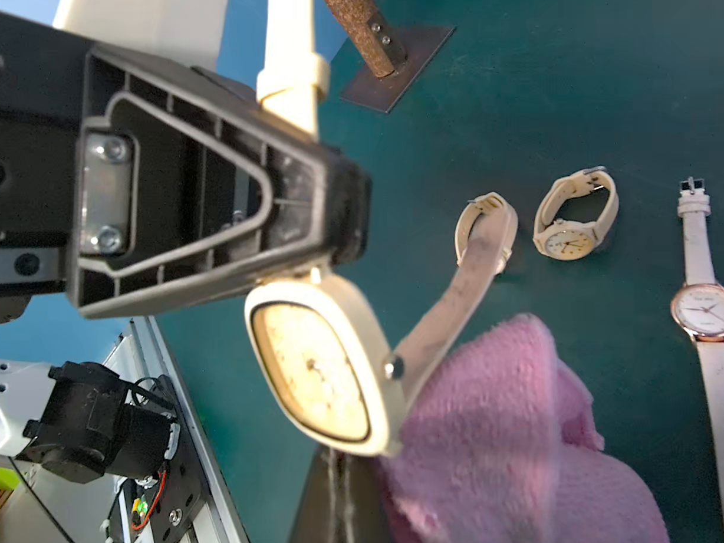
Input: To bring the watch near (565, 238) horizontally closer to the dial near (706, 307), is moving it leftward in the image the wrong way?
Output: yes
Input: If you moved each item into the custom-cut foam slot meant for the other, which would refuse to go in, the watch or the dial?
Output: the watch
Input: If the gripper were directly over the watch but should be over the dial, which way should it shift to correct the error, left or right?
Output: right
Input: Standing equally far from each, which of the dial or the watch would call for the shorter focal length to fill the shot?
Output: the watch
